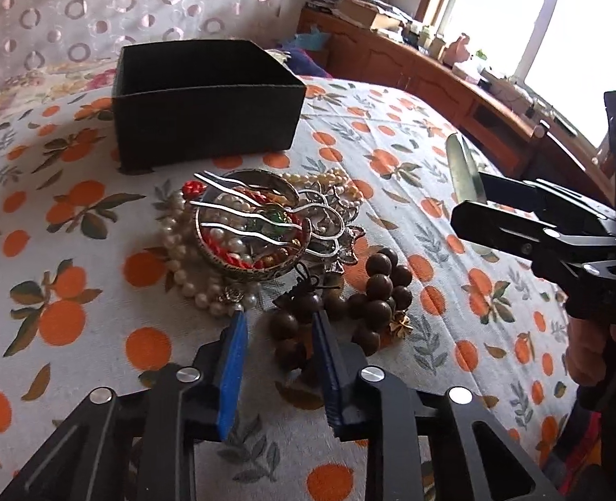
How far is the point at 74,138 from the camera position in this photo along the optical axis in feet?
0.561

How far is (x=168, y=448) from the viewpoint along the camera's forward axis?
0.155 feet

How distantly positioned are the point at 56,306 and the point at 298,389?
12.4 cm

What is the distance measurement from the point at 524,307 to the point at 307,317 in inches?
7.73

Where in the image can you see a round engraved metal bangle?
(252, 232)

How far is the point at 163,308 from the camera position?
12.3cm

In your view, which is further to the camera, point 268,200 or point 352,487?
point 268,200

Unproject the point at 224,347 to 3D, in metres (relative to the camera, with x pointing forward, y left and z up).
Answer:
(0.089, 0.027, -0.032)

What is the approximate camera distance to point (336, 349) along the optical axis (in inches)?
3.61

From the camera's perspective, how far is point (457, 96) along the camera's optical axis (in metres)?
1.093

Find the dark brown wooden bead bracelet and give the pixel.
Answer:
(376, 294)

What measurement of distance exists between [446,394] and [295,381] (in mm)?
70

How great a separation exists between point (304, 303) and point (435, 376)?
8.6 centimetres

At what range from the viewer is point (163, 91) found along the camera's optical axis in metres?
0.133

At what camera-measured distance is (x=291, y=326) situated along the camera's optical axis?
0.412 feet

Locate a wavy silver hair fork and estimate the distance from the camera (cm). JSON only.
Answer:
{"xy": [236, 210], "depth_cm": 14.5}

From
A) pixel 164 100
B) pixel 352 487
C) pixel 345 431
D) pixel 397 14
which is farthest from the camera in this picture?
pixel 397 14

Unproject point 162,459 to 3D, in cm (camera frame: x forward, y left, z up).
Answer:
(4.4, 2.9, -4.4)

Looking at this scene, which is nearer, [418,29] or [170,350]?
[170,350]

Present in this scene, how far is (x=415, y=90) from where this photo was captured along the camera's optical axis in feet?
4.169
